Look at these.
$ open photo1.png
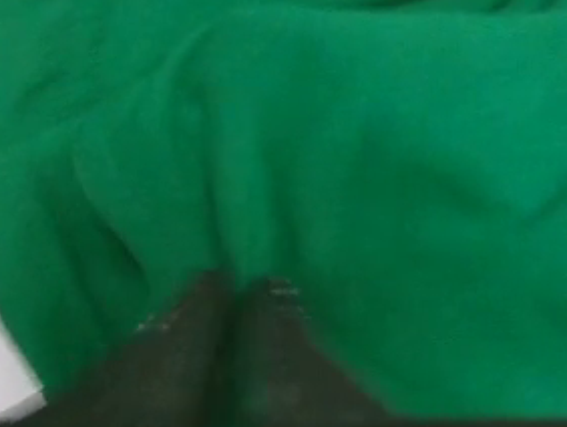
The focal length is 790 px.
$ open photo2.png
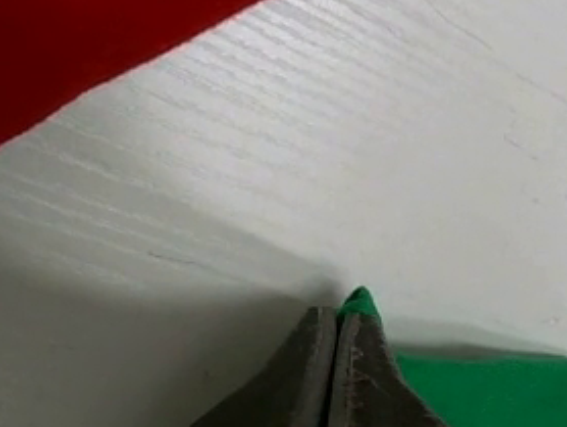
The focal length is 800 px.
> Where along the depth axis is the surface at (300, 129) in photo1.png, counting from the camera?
approximately 142 mm
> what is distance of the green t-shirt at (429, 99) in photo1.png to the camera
approximately 137 mm
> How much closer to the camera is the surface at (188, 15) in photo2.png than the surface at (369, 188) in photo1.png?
35 mm
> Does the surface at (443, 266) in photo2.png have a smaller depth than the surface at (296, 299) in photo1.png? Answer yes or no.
no
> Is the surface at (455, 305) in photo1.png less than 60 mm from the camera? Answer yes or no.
no
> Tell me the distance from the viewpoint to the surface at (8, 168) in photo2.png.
approximately 139 mm
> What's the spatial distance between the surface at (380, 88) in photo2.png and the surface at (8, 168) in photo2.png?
approximately 69 mm
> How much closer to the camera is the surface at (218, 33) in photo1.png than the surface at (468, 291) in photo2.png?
29 mm
